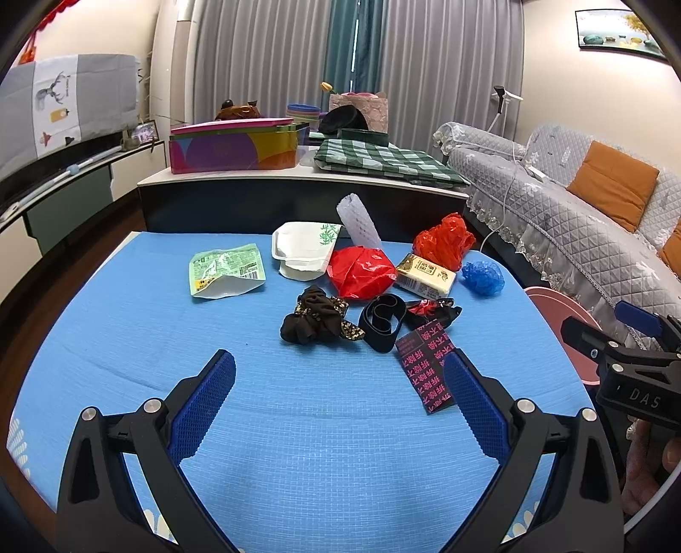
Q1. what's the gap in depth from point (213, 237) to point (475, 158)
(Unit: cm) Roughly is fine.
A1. Point (475, 158) is more remote from the camera than point (213, 237) by 79 cm.

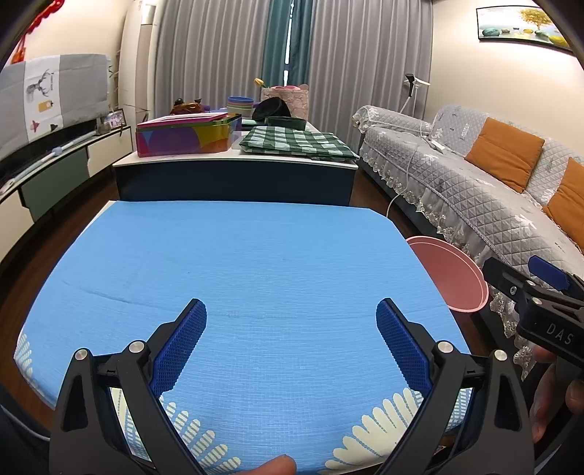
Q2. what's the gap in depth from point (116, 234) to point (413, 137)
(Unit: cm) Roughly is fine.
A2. Point (413, 137) is more remote from the camera than point (116, 234) by 104 cm.

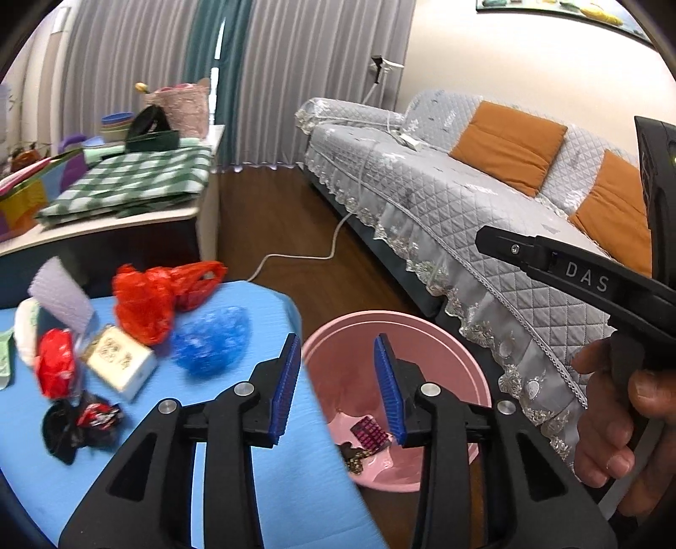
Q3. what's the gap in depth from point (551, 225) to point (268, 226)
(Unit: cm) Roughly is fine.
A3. Point (268, 226) is more remote from the camera than point (551, 225) by 60 cm.

